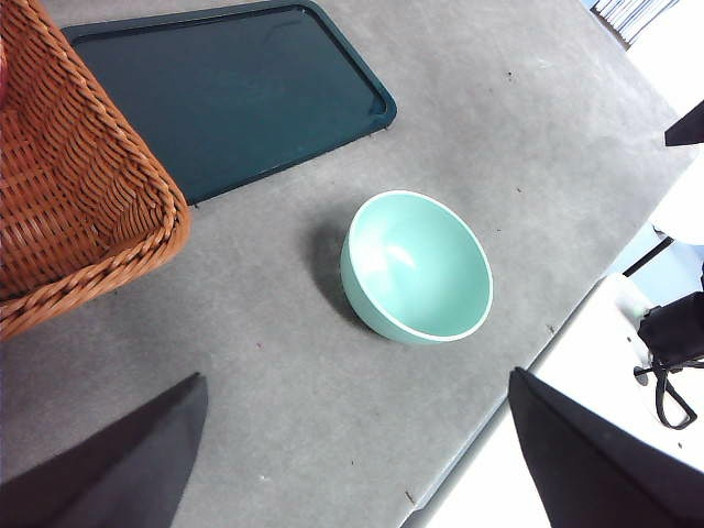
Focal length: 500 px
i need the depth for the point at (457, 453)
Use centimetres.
I'd say 36.5cm.

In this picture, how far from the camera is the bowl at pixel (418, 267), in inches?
It's roughly 16.4in from the lens.

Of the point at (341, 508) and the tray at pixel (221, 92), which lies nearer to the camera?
Going with the point at (341, 508).

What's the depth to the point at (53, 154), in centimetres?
30.9cm or so.

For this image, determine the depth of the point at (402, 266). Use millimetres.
It's 419mm away.

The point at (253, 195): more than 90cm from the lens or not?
nope

